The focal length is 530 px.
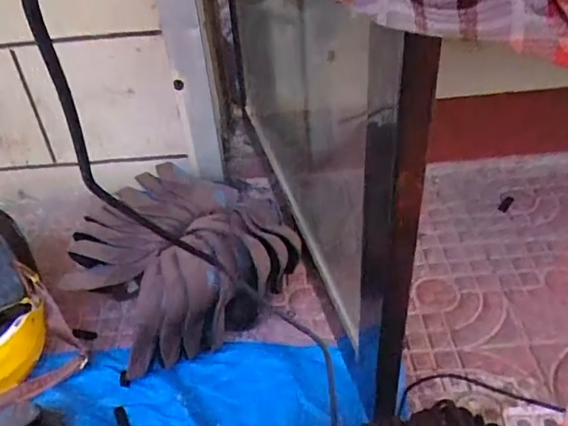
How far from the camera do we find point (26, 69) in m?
1.089

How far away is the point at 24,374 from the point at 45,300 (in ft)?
0.444

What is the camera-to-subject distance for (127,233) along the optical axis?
3.309ft

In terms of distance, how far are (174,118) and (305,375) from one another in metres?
0.638

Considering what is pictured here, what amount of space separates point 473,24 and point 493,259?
1071mm

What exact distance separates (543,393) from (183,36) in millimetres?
924

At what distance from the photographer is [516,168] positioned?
4.629 feet

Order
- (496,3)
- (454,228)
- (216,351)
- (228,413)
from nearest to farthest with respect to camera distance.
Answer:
1. (496,3)
2. (228,413)
3. (216,351)
4. (454,228)

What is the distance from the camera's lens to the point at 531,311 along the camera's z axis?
3.461 ft

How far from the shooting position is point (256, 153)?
1.479m

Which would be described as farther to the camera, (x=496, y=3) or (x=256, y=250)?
(x=256, y=250)

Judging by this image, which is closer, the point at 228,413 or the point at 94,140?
the point at 228,413

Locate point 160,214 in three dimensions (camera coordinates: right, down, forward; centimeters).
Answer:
(-25.4, 0.3, 106.8)

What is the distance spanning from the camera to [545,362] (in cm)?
96.0

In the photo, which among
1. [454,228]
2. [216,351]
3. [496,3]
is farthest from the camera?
[454,228]

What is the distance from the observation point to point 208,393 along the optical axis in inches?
36.87

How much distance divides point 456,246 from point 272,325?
1.545 feet

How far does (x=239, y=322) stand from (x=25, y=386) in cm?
39.1

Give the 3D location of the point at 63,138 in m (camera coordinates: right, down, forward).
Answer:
(-0.518, -0.175, 1.206)

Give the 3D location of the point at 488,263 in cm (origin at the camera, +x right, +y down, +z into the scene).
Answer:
(44.4, 11.0, 117.4)

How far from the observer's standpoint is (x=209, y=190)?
1.161m

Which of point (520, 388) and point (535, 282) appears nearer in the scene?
point (520, 388)

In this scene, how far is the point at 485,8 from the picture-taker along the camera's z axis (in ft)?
0.629
